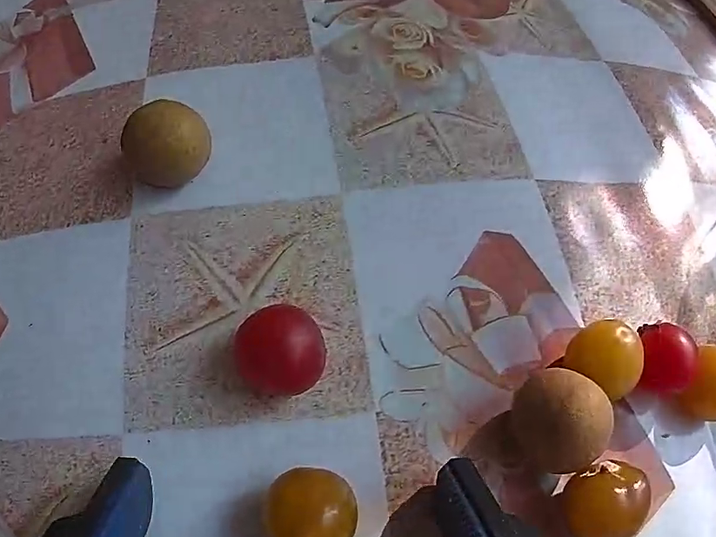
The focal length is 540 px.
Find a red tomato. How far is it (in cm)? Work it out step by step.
Position in the image: (279, 346)
Opposite edges: (274, 304), (284, 395)
Apparent span = √((284 - 274)² + (395 - 304)²) = 92 px
True span ≈ 2.1 cm
Distance = focal length · true span / apparent span = 540 · 2.1 / 92 = 12.3 cm
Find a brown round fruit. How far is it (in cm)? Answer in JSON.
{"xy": [559, 413], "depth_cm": 10.8}
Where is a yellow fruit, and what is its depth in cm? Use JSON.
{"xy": [608, 354], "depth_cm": 11.5}
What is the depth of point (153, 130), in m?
0.14
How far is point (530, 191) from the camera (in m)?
0.16
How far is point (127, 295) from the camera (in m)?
0.15
